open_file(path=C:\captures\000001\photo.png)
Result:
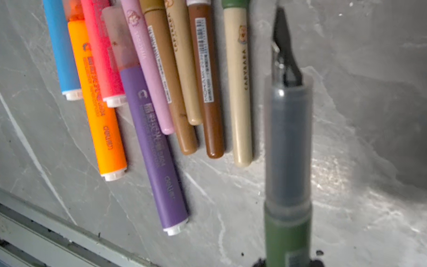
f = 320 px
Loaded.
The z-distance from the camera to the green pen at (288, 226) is 3 in.
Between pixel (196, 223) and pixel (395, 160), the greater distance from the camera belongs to pixel (196, 223).
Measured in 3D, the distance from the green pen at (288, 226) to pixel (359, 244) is 4 in.
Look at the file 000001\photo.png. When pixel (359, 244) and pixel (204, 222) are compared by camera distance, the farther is pixel (204, 222).
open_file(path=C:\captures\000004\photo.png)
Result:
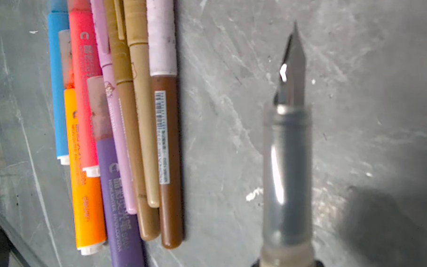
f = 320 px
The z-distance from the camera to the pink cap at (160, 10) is 6 in.
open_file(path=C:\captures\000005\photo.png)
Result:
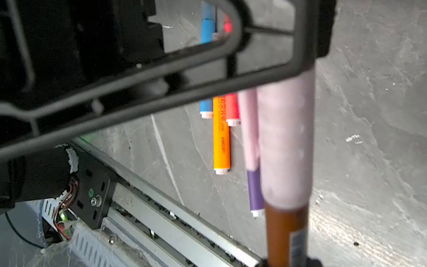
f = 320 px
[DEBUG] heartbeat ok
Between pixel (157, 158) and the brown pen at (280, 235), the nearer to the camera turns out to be the brown pen at (280, 235).
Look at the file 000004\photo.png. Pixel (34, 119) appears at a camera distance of 12 in.
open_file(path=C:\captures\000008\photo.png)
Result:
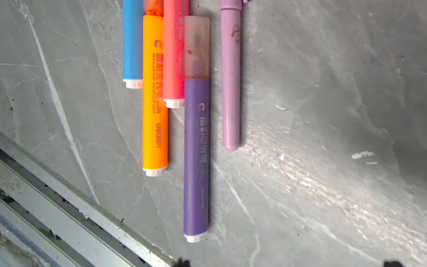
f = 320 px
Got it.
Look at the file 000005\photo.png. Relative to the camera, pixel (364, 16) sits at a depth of 9 in.
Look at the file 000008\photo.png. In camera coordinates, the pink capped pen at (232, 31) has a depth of 7 in.
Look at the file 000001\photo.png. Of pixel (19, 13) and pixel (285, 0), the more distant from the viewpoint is pixel (19, 13).
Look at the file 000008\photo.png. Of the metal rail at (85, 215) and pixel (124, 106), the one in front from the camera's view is pixel (124, 106).
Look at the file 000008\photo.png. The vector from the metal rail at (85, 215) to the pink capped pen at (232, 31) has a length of 7 in.
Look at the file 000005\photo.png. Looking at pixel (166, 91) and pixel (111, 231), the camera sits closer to pixel (166, 91).
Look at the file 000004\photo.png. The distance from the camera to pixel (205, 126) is 6 in.
